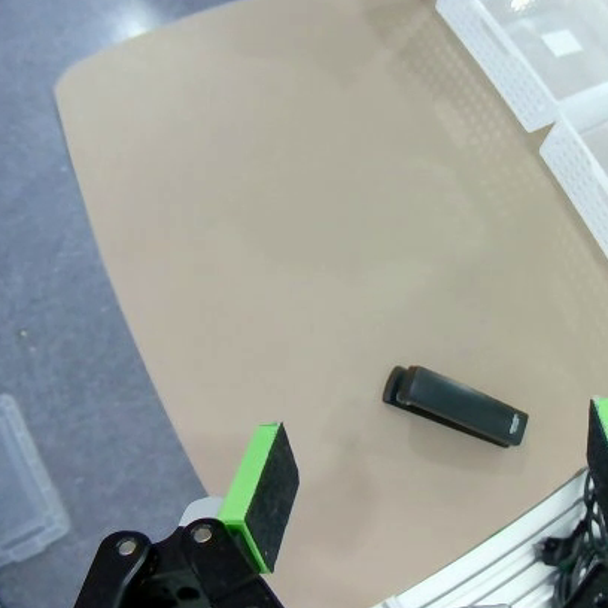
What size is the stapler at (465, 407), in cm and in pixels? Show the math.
Physical size ≈ 12.4 cm
Edge pixels: (388, 378), (525, 431)
Size in the image = √((525 - 388)² + (431 - 378)²) = 147 px
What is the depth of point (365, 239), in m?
0.487
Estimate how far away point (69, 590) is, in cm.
105.3
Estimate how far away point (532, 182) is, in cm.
54.1
